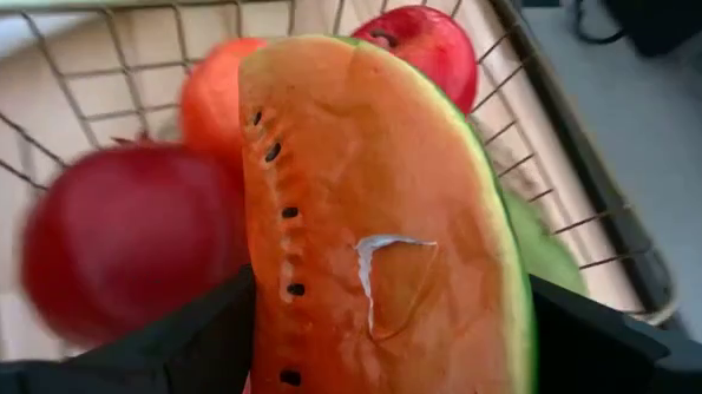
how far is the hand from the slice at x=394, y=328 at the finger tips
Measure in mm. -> 32mm
